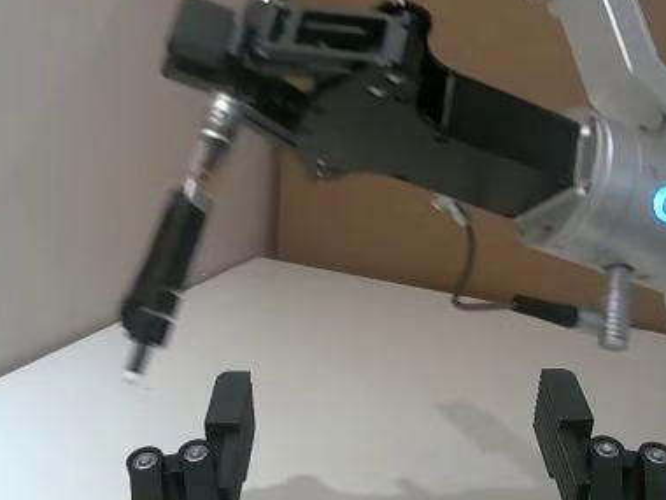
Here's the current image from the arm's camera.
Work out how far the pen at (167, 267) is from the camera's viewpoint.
20.7 cm
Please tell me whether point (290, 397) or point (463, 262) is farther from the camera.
point (463, 262)
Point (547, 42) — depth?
64.9 cm
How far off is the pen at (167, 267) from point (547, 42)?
55.0 cm
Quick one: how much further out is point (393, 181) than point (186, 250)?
54.3 cm
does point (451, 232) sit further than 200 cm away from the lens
no
